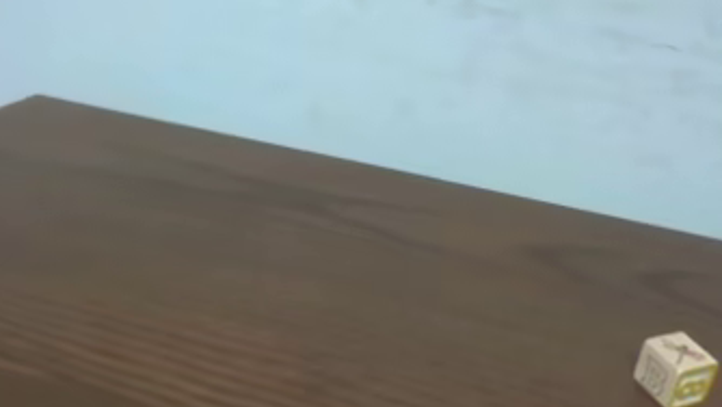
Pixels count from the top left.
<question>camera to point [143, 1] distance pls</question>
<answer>70.0cm</answer>
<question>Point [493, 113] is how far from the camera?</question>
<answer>61.9cm</answer>
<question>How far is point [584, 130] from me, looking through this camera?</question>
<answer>59.6cm</answer>
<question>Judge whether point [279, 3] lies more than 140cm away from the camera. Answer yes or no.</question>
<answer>no</answer>
